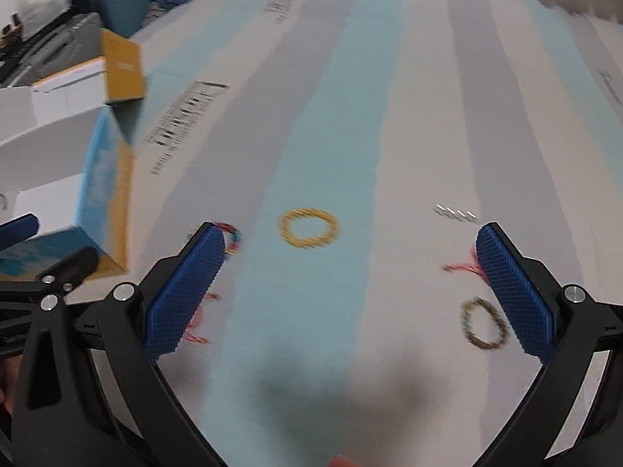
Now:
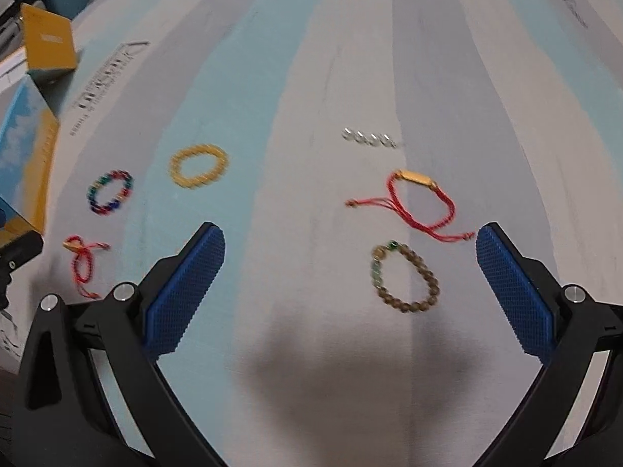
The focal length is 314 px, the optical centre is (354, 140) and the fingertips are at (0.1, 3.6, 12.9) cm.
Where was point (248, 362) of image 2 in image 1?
[368, 392]
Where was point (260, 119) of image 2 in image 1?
[362, 188]
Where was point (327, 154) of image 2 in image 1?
[424, 226]
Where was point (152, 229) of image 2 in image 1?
[266, 283]
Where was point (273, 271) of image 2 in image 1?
[388, 321]
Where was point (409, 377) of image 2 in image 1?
[485, 397]
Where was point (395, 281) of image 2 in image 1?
[478, 327]
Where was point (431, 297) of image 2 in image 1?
[502, 338]
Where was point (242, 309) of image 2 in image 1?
[363, 352]
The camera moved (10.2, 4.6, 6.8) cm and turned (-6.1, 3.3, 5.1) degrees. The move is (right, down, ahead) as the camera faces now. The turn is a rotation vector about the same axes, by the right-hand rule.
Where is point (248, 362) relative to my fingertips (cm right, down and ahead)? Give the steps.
Match in image 1: (368, 392)
Lens distortion: too large to triangulate
Estimated depth ≈ 19.4 cm
Right of the camera ≈ -8.5 cm
Down from the camera ≈ 17.8 cm
Offset = (right, down, depth) − fingertips = (-8.5, 17.8, 19.4) − (0.1, 3.6, 12.9) = (-8.6, 14.2, 6.5) cm
Between the fingers? no
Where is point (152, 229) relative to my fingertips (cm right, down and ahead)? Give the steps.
Match in image 1: (266, 283)
Lens distortion: too large to triangulate
Estimated depth ≈ 26.3 cm
Right of the camera ≈ -20.7 cm
Down from the camera ≈ 9.1 cm
Offset = (right, down, depth) − fingertips = (-20.7, 9.1, 26.3) − (0.1, 3.6, 12.9) = (-20.8, 5.5, 13.4) cm
Between the fingers? no
